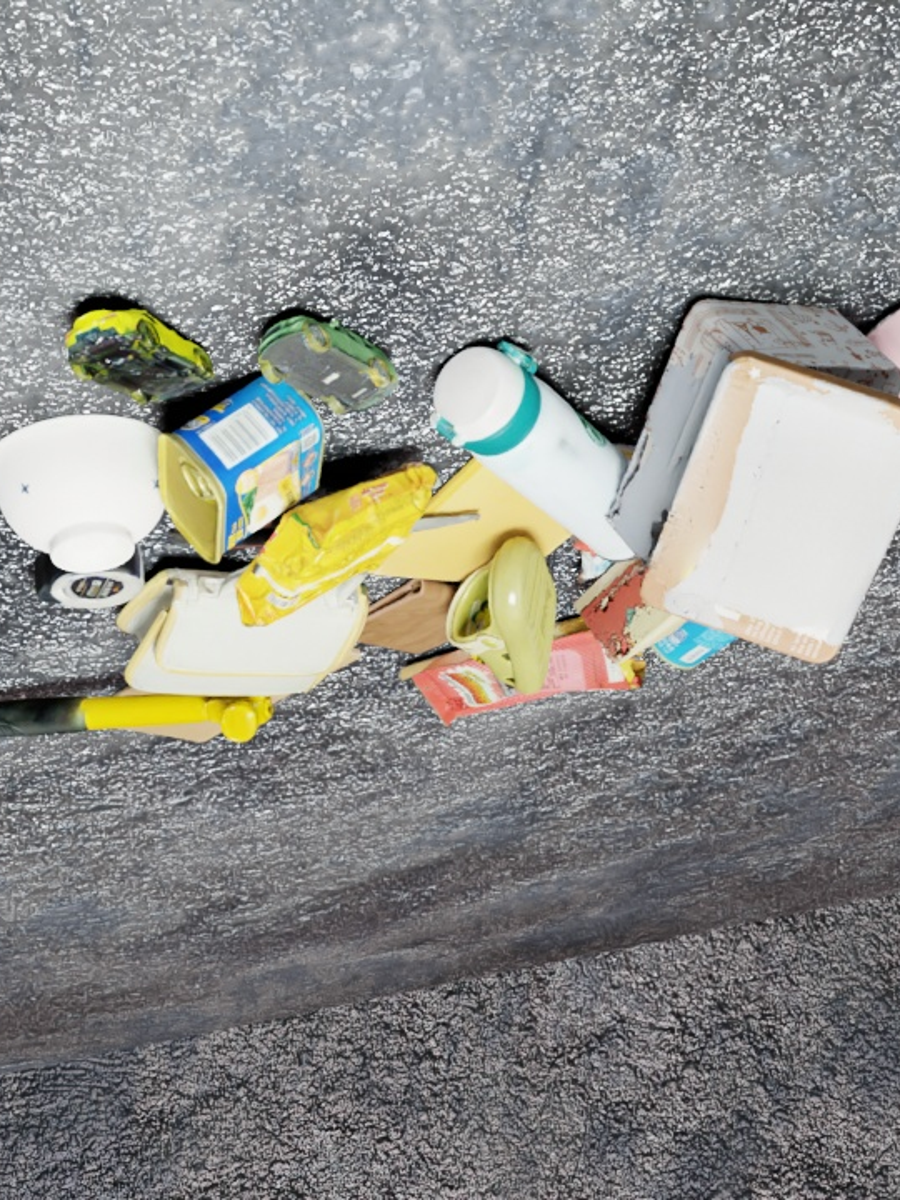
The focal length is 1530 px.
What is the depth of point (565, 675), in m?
1.357
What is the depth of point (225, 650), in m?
1.083
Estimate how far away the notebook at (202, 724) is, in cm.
132.3
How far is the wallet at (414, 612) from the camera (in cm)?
127.5
